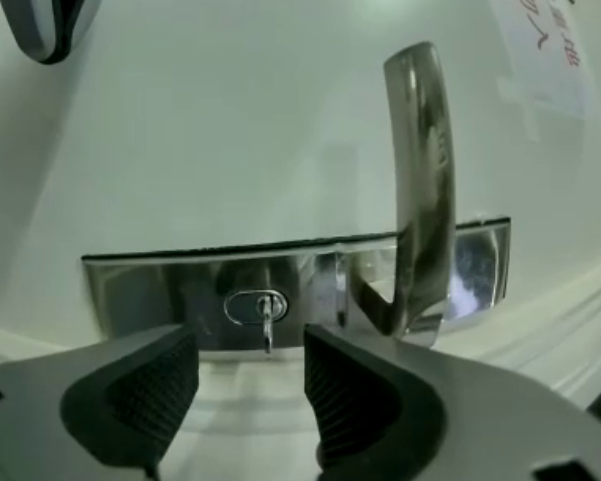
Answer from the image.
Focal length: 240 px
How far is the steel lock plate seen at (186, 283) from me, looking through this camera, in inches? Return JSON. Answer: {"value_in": 5.6}
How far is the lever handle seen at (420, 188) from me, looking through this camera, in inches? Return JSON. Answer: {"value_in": 3.5}
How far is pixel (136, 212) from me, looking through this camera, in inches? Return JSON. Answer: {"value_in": 5.4}
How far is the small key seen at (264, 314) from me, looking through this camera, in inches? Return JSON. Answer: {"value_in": 5.9}
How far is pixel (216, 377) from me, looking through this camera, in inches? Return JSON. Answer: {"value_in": 5.7}
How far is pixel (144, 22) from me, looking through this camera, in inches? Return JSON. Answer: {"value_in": 4.3}
